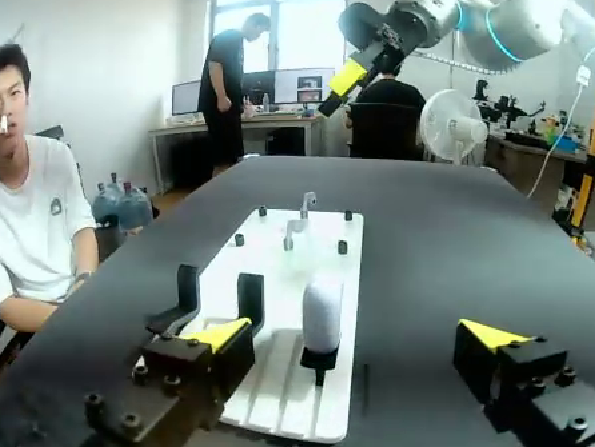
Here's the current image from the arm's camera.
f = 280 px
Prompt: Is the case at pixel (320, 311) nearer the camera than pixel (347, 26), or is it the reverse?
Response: the case at pixel (320, 311)

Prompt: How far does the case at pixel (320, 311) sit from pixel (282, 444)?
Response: 0.087 metres

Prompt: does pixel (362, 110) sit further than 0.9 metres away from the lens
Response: yes

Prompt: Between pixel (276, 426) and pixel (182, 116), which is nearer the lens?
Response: pixel (276, 426)

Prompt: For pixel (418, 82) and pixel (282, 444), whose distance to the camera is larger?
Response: pixel (418, 82)

